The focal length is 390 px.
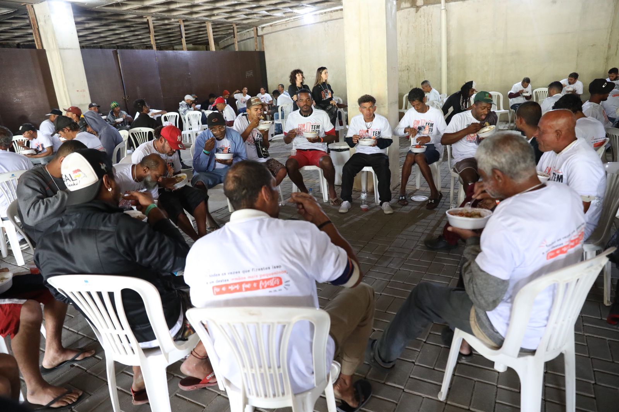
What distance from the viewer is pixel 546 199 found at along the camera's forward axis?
1496 millimetres

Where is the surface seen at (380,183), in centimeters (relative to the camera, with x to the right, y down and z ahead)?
(84, -27, 462)

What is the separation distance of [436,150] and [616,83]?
627 centimetres

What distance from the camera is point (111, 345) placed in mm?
1793

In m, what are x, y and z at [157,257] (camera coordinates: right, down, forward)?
(-0.69, 0.23, 1.76)

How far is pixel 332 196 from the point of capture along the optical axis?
16.3ft

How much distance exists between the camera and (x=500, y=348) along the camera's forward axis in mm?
1619

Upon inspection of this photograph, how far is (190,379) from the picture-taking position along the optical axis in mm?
2145

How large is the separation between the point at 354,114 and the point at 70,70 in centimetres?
787

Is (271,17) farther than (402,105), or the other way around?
(271,17)

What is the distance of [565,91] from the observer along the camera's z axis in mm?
8680

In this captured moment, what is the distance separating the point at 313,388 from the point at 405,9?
1214 centimetres

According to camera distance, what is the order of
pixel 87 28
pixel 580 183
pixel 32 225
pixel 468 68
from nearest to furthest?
pixel 580 183, pixel 32 225, pixel 468 68, pixel 87 28

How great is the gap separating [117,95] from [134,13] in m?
2.48

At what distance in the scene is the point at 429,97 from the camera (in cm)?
897

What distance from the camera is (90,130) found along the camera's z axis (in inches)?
234

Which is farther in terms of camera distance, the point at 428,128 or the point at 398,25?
the point at 398,25

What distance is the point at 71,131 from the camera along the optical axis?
4.58 metres

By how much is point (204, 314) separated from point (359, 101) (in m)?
4.00

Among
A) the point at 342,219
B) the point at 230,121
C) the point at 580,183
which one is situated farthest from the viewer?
the point at 230,121

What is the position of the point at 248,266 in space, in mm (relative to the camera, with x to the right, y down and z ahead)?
(-212, 210, 1354)

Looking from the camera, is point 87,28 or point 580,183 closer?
point 580,183

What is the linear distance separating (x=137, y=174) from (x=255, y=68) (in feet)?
45.1
